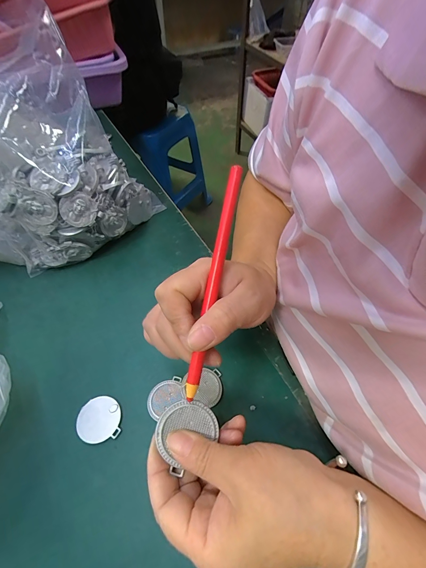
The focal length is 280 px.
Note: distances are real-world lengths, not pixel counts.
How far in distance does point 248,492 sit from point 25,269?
1.261ft

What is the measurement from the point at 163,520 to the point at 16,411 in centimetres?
20.3

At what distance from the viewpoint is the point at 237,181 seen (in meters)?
0.190

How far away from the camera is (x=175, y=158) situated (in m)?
1.285

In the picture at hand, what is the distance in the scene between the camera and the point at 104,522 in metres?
0.227

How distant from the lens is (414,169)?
0.134m

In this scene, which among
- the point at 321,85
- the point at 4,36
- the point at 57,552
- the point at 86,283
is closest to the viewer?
the point at 321,85

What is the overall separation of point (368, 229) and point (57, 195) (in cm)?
30.3

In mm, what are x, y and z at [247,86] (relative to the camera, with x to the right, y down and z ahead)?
(171, -970, 1374)

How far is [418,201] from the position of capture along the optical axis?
0.137 meters

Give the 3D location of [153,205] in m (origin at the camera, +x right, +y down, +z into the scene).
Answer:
(-0.094, -0.124, 0.437)

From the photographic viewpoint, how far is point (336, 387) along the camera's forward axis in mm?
200

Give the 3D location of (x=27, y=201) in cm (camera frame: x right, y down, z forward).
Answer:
(-19.8, -8.8, 29.8)

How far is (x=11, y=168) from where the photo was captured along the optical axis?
0.349 m

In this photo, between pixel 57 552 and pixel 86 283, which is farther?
pixel 86 283

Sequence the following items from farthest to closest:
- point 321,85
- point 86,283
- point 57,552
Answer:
point 86,283, point 57,552, point 321,85

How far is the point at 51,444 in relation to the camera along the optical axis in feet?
0.849

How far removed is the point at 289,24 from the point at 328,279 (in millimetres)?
2422

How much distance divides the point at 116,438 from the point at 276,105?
332 mm

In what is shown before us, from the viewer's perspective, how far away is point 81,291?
0.356 meters

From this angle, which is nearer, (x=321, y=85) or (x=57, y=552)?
(x=321, y=85)

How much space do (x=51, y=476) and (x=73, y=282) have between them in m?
0.212
